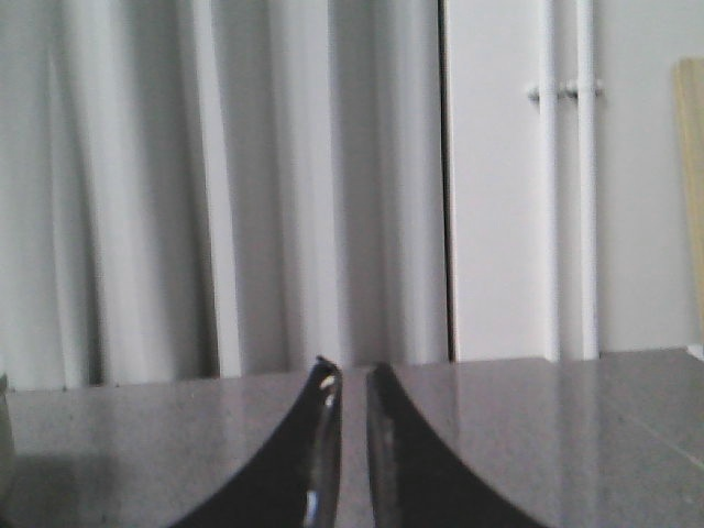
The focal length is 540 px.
Camera-wise, the spot at pixel [580, 290] or the spot at pixel [417, 414], which is closer?
the spot at pixel [417, 414]
Camera-wise, the spot at pixel [208, 180] or the spot at pixel [308, 399], which is closer?
the spot at pixel [308, 399]
Camera-wise, the spot at pixel [448, 488] or the spot at pixel [212, 308], which is closer?
the spot at pixel [448, 488]
Quick one: depth of the spot at pixel [499, 91]?
approx. 73.6 cm
how far is the spot at pixel [308, 399] from the spot at pixel [580, 290] in real life
approx. 71.0 cm
How far apart are the spot at pixel [448, 488] and the spot at pixel [499, 91] in real space, point to point?
approx. 73.5 cm
